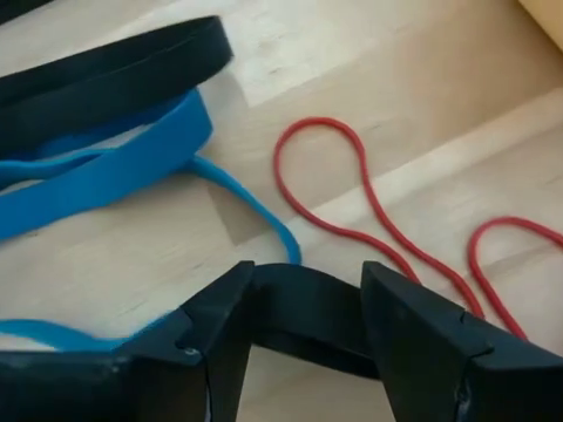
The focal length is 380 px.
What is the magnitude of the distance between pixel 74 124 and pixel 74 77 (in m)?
0.019

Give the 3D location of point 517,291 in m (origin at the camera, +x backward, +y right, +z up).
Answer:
(-0.121, 0.074, -0.025)

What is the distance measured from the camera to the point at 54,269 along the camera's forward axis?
129mm

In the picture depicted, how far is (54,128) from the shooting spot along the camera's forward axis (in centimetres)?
12.6

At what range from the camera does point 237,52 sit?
15.2 centimetres

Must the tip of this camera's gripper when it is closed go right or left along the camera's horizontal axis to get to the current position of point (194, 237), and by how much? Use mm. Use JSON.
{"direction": "left", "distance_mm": 35}

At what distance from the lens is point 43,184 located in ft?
0.413

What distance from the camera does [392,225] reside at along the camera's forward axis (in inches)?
5.01

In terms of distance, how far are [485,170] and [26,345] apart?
0.165 metres

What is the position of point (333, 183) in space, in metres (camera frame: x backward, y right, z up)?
(-0.133, 0.018, 0.010)

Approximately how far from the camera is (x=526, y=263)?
0.123 metres

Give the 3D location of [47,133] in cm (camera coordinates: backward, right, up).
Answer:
(-12.6, -8.1, 2.7)

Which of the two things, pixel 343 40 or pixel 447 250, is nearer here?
pixel 447 250

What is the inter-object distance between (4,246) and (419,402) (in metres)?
0.142

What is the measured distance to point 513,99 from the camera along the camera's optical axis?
14.0 centimetres

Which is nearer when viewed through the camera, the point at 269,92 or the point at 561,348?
the point at 561,348

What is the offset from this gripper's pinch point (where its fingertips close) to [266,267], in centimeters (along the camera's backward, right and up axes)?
(-0.4, -0.9, 0.3)

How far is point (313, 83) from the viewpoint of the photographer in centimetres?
14.6

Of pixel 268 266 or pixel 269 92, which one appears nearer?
pixel 268 266

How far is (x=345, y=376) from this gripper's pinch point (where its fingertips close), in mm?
34

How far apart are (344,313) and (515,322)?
5.3 centimetres

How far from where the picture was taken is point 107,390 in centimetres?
3.6

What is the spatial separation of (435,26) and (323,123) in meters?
0.061

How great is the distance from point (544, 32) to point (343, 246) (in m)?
0.114

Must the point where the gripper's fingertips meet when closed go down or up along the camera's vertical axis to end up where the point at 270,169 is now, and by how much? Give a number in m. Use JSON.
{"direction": "up", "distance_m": 0.035}
